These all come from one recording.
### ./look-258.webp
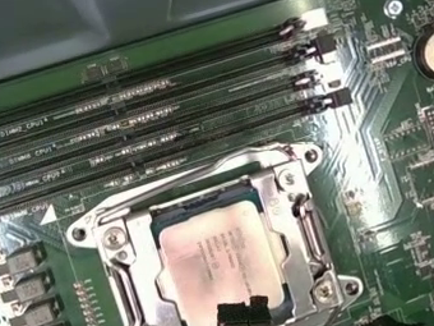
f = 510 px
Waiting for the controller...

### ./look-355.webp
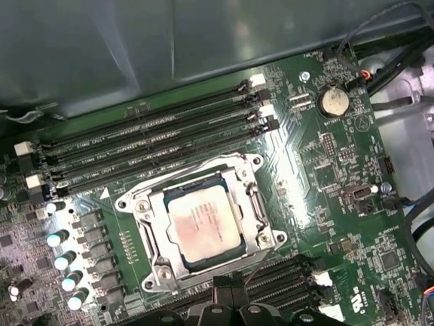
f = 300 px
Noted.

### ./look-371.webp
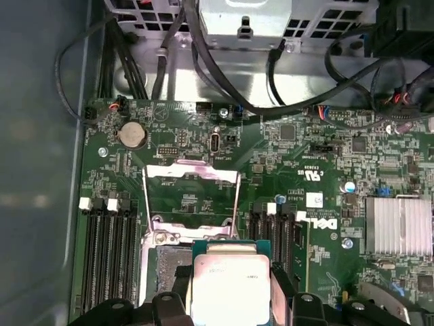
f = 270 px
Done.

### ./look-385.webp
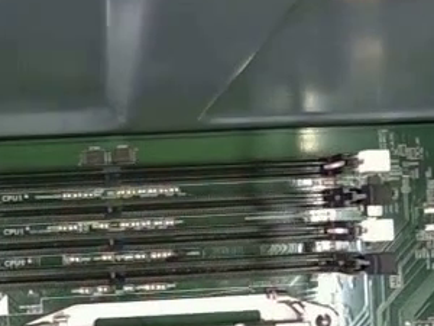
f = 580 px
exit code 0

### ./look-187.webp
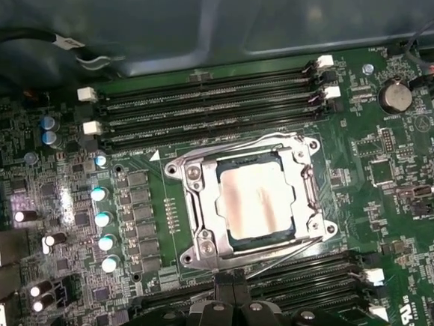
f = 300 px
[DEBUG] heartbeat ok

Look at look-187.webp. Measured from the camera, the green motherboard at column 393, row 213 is 20.1 centimeters away.
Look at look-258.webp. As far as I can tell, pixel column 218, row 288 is 19.3 centimeters from the camera.
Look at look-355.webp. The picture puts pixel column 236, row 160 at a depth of 20.3 centimeters.
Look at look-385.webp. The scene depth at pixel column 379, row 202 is 17.8 centimeters.
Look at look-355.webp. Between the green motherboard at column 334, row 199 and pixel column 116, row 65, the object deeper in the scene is the green motherboard at column 334, row 199.
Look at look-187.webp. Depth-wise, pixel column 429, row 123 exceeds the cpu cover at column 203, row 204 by 3.2 centimeters.
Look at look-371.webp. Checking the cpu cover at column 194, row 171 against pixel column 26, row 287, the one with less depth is pixel column 26, row 287.
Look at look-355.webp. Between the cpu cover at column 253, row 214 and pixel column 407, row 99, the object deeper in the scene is pixel column 407, row 99.
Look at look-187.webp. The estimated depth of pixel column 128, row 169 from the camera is 18.2 centimeters.
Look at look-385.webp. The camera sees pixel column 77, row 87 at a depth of 13.6 centimeters.
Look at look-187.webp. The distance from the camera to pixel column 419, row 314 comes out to 19.4 centimeters.
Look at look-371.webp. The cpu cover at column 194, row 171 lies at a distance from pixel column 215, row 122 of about 4.3 centimeters.
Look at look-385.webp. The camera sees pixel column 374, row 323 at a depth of 19.2 centimeters.
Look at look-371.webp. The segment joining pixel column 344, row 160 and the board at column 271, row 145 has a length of 5.9 centimeters.
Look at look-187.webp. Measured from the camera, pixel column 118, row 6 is 13.0 centimeters away.
